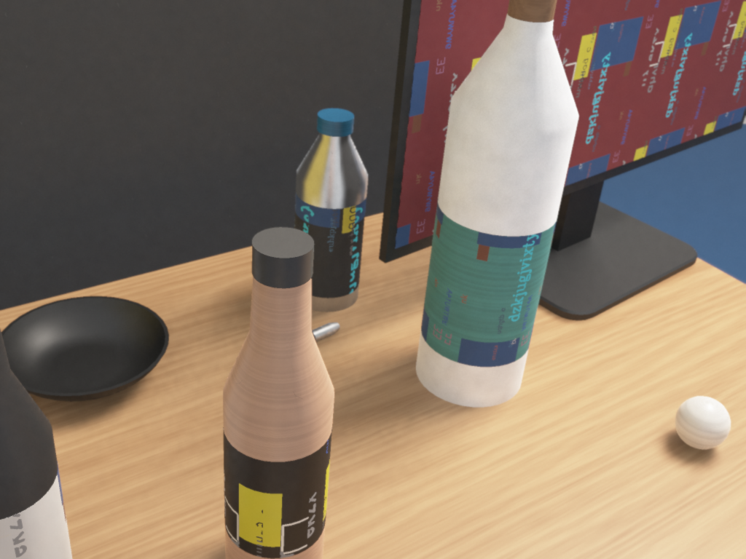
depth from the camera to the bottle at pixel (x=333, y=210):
729 mm
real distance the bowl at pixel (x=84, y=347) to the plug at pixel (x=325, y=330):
197 mm
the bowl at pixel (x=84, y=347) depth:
706 mm
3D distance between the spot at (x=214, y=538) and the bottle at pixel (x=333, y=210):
290 mm
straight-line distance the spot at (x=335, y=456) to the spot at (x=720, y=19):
596 mm
